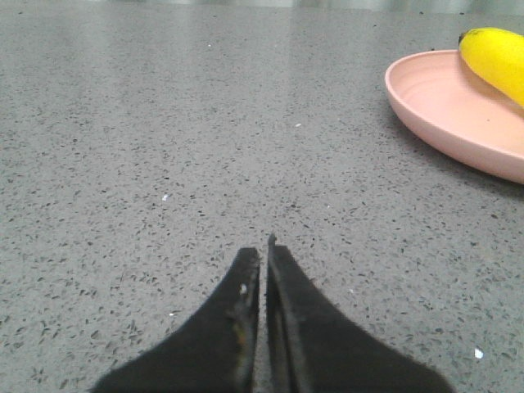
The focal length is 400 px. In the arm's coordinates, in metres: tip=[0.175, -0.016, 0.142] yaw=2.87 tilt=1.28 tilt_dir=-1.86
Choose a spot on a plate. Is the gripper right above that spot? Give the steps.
Plate: at (453, 110)
Where the gripper would land: (252, 364)
Gap right in the image ≈ 0.151 m
Gap up in the image ≈ 0.207 m
Image right, in the arm's axes = (cos(yaw), sin(yaw)) = (cos(2.87), sin(2.87)) = (-0.963, 0.268)
Image up, in the arm's axes = (-sin(yaw), cos(yaw)) = (-0.268, -0.963)
Move = gap right · image right + gap up · image up = 0.151 · (-0.963, 0.268) + 0.207 · (-0.268, -0.963) = (-0.201, -0.159) m
Goal = tip + move = (0.175, -0.016) + (-0.201, -0.159) = (-0.026, -0.175) m
Length of the move = √((-0.201)² + (-0.159)²) = 0.256 m
Lined up (within 0.02 m)? 0.256 ≥ 0.02, so no
